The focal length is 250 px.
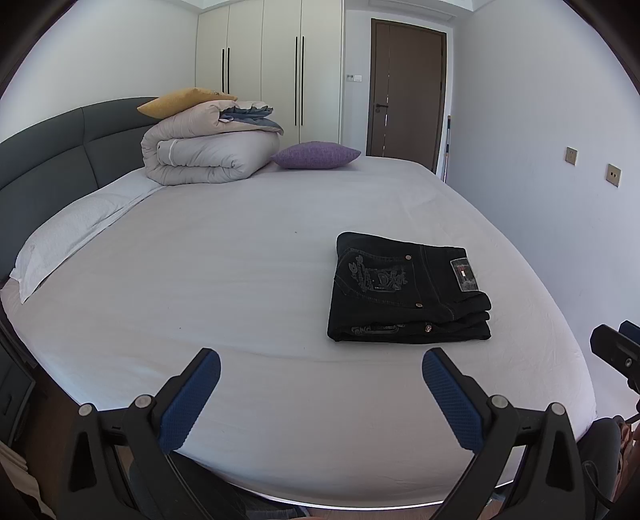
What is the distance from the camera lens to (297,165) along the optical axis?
3.798ft

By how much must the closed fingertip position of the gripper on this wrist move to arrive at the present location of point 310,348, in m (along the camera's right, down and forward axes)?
(-0.014, 0.066, 0.207)

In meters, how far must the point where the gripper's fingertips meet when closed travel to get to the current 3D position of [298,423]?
0.177

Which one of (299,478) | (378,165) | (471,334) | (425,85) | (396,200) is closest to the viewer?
(299,478)

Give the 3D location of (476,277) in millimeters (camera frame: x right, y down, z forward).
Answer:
(331, 3, 449)

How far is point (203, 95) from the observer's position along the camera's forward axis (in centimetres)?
90.7

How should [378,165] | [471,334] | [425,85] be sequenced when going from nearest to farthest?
[471,334] → [378,165] → [425,85]

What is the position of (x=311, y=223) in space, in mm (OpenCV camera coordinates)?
(-24, -143, 662)

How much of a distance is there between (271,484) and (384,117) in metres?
3.639

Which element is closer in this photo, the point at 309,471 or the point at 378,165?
the point at 309,471

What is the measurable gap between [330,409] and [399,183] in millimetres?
993

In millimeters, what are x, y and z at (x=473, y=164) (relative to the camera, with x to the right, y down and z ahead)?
(1784, -1297, 2258)

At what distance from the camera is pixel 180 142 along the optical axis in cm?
95.3

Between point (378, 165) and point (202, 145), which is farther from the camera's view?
point (378, 165)

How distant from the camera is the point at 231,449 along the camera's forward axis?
21.1 centimetres

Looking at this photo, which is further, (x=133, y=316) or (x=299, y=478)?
(x=133, y=316)

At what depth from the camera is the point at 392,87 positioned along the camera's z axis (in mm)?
2502

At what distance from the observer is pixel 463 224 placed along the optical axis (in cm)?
66.4

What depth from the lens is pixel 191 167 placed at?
104.6 centimetres

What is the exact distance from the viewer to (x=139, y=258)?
0.540m

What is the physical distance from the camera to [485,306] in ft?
1.090

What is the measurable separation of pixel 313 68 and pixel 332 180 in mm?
2994

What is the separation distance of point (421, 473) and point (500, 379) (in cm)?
18.7

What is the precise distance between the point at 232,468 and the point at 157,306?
334mm

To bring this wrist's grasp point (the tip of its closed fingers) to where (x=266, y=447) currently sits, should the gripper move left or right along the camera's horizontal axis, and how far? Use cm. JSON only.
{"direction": "left", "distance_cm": 5.8}

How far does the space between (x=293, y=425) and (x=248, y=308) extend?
21.8 cm

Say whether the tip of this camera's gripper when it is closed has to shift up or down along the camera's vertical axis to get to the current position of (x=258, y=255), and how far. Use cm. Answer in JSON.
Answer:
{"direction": "up", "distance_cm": 8.2}
